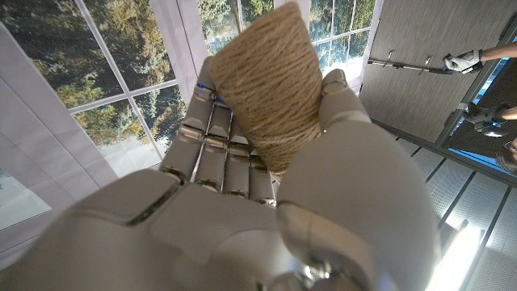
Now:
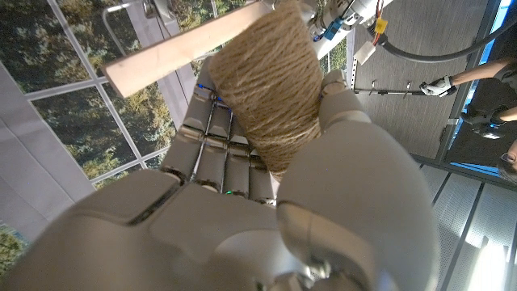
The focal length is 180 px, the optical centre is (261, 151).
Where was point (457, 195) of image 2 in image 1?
[447, 180]
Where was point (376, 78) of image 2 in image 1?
[395, 47]
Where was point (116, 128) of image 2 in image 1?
[97, 50]
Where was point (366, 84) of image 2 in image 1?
[382, 54]
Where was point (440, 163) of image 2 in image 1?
[438, 148]
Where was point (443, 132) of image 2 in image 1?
[450, 116]
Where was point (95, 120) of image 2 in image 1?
[69, 32]
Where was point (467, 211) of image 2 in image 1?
[453, 195]
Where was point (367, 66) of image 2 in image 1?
[388, 33]
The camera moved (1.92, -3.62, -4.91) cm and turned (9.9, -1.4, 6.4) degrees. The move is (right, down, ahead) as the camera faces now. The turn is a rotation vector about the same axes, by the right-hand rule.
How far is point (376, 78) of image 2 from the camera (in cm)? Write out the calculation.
In image 1: (395, 47)
Lens distortion: small, but non-square pixels can throw off triangulation
Depth ≈ 180.5 cm
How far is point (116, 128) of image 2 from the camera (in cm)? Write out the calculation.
In image 1: (97, 50)
Lens distortion: small, but non-square pixels can throw off triangulation
Depth ≈ 45.7 cm
